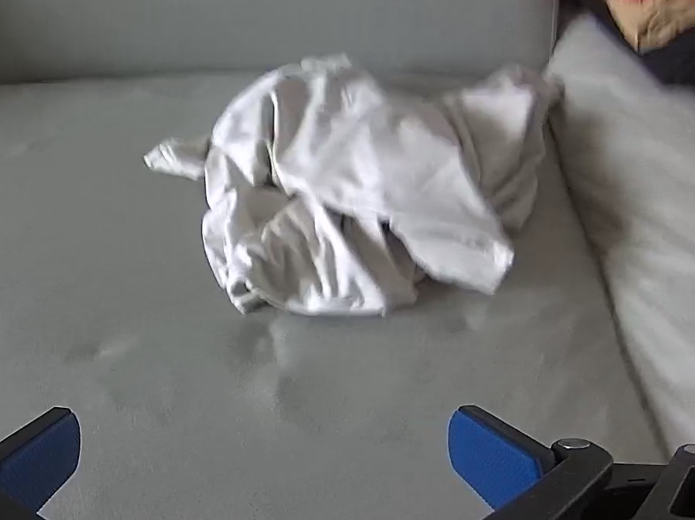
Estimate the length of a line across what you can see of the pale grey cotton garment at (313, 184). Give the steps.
Real span ≈ 27.0 cm
Edges: (190, 179), (535, 194)
Span in pixels = √((535 − 190)² + (194 − 179)²) = 345 px
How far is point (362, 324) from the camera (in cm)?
35.0
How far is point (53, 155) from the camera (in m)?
0.455
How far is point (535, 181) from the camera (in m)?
0.425
